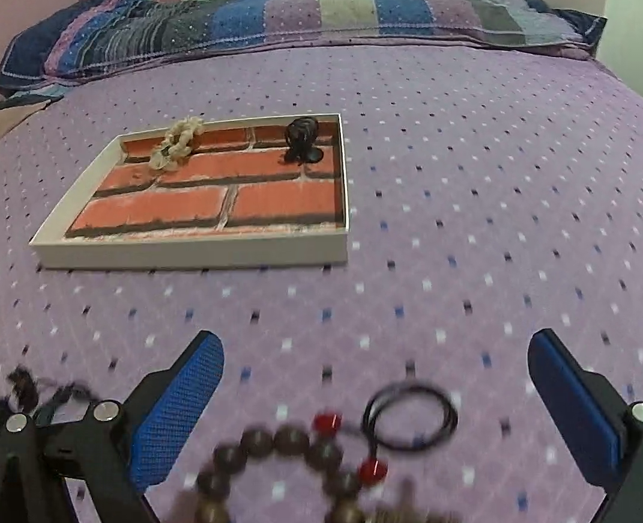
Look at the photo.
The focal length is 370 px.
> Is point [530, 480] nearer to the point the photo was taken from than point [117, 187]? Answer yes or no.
Yes.
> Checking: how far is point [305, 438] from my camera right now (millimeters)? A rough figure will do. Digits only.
190
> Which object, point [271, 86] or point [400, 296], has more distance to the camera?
point [271, 86]
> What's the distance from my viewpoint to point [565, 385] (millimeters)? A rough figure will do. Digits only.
75
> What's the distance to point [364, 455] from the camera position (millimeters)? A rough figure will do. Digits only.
191
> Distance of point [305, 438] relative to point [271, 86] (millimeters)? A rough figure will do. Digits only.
644
